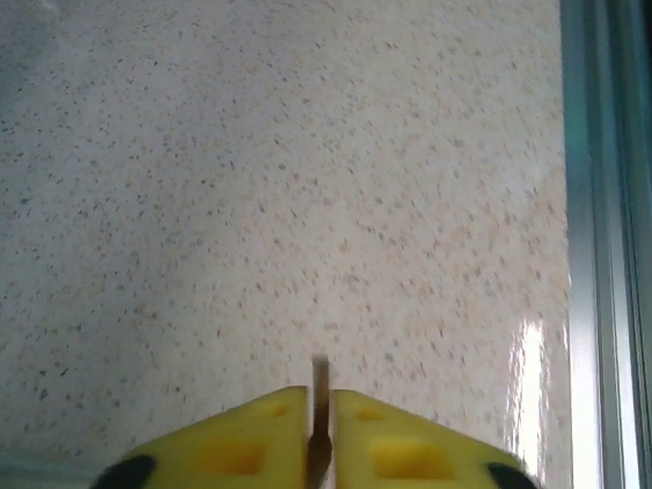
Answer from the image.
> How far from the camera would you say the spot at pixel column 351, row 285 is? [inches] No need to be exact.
The depth of the spot at pixel column 351, row 285 is 9 inches.
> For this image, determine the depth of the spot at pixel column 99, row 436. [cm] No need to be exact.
From where the picture was taken, the spot at pixel column 99, row 436 is about 19 centimeters away.
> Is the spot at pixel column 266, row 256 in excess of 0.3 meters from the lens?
no
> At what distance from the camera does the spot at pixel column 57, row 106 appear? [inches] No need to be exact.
The distance from the camera to the spot at pixel column 57, row 106 is 11 inches.
